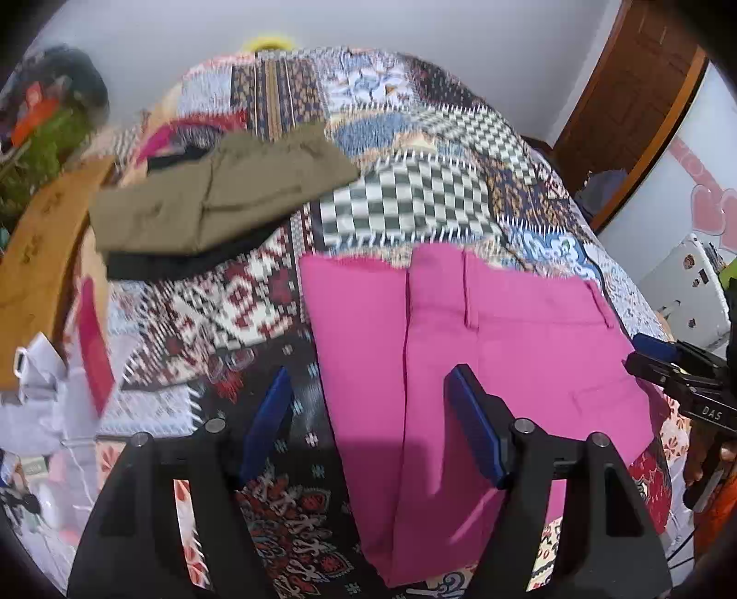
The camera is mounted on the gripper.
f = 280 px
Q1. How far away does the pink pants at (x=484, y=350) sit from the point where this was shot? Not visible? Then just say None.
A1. The camera is separated from the pink pants at (x=484, y=350) by 13.5 cm.

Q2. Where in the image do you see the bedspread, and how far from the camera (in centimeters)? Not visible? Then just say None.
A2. (x=406, y=203), 25.9 cm

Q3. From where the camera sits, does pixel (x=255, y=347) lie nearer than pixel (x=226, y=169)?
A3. Yes.

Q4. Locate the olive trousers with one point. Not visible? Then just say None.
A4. (x=217, y=203)

